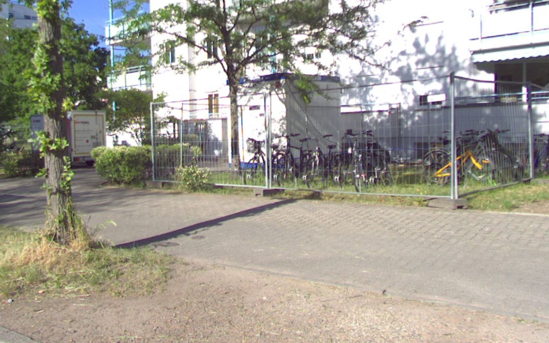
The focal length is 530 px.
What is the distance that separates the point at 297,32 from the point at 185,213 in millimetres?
6043

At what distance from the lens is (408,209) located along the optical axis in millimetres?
8189

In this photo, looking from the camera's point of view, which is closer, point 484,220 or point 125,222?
point 484,220

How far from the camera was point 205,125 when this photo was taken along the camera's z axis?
24018 mm

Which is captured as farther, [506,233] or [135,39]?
[135,39]

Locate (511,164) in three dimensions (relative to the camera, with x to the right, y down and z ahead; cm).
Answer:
(448, -14, 1083)

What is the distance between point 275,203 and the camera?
922 centimetres

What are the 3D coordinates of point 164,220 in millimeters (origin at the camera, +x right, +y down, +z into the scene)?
(-1772, 758, 8324)

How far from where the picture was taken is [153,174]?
12.4 m

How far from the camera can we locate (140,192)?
11.5 m

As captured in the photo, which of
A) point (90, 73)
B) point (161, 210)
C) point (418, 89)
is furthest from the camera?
point (90, 73)

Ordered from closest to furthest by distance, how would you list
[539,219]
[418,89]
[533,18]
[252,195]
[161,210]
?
[539,219] < [161,210] < [252,195] < [533,18] < [418,89]

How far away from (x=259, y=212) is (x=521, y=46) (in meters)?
11.5

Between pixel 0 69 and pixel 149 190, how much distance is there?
45.1 metres

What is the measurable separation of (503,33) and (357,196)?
9.39m

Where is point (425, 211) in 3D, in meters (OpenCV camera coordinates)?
(2.14, 0.56, 8.02)

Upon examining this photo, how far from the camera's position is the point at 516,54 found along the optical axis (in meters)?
16.3

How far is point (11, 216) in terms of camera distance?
918 centimetres

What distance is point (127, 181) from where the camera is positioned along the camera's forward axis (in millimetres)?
12130

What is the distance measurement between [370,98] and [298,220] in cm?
1327

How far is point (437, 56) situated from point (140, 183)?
10678 mm

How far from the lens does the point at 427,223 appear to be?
7138 millimetres

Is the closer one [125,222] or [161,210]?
[125,222]
